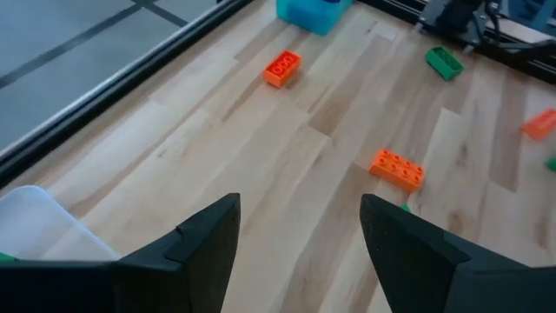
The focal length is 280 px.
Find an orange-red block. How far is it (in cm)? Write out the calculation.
Position in the image: (393, 168)
Edge pixels: (373, 159), (421, 182)
Span in pixels = sqrt((421 - 373)**2 + (182 - 159)**2) = 53 px
Actual span ~ 6.5 cm
Depth = focal length * actual span / span in pixels = 280 * 6.5 / 53 = 34.3 cm
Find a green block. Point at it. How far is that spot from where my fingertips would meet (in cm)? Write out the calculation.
Where the fingertips would meet: pixel (305, 208), depth ~ 11.0 cm
Green block: pixel (445, 63), depth ~ 48.6 cm
Forward = object depth - fingertip depth = 48.6 - 11.0 = 37.6 cm
Right of the fingertips ~ 27.8 cm
Down from the fingertips ~ -18.5 cm
Straight-line distance = sqrt(forward**2 + right**2 + down**2) = sqrt(37.6**2 + 27.8**2 + (-18.5)**2) = 50.3 cm
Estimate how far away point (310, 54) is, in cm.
48.8
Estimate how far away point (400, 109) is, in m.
0.446
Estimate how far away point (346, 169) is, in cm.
37.4
